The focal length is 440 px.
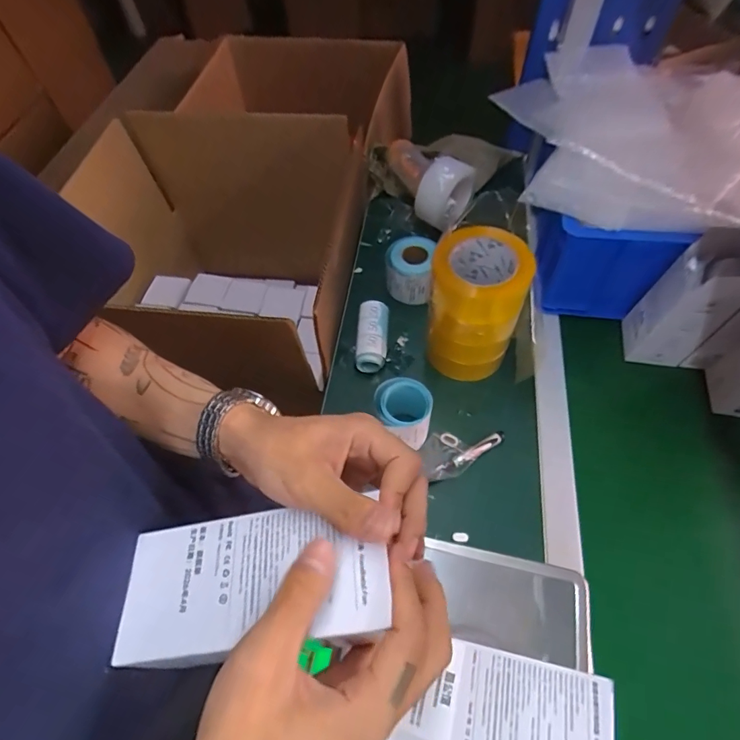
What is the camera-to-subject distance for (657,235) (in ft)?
1.717

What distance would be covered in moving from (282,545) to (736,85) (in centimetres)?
72.8

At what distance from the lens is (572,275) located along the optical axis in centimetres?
61.0

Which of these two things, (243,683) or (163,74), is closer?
(243,683)

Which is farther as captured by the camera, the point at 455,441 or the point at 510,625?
the point at 455,441

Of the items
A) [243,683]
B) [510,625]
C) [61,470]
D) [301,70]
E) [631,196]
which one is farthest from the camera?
[301,70]

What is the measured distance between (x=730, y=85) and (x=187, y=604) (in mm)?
792

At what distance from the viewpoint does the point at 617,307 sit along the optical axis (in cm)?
63.6

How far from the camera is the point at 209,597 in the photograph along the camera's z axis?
0.817ft

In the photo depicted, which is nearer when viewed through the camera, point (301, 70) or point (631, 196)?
point (631, 196)

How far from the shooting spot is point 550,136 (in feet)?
1.956

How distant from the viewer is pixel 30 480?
8.64 inches

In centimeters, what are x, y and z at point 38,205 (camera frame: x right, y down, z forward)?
(-19.4, -9.6, 25.5)

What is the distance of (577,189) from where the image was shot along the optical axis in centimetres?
53.8

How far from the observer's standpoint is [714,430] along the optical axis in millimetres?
610

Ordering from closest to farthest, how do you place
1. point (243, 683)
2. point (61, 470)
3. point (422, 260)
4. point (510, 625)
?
point (243, 683)
point (61, 470)
point (510, 625)
point (422, 260)

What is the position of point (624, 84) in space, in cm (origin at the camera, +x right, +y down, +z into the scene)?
(37.3, -41.8, 63.9)

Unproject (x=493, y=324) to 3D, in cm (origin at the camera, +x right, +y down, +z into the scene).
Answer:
(14.7, -5.4, 51.9)

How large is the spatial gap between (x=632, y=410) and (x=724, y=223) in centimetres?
28.3

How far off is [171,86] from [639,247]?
127.4 cm

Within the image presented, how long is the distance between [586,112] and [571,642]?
64.6 centimetres

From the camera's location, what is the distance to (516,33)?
41.17 inches

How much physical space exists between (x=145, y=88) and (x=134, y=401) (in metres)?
1.331
